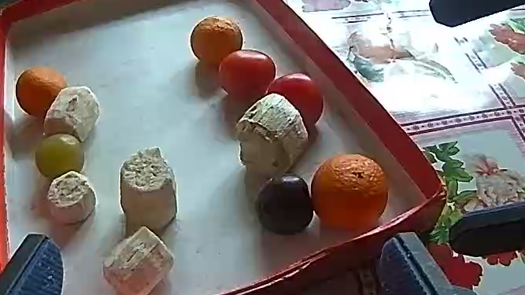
1. Poking the green fruit located at x=60, y=153 so it drifts away from the dark plum: left or right side, as the camera sees it?
[A] left
[B] right
B
2. Seen from the camera, is the motion left or right when the hand shifts sideways from where the dark plum is to where the green fruit located at x=60, y=153 is?
[A] right
[B] left
B
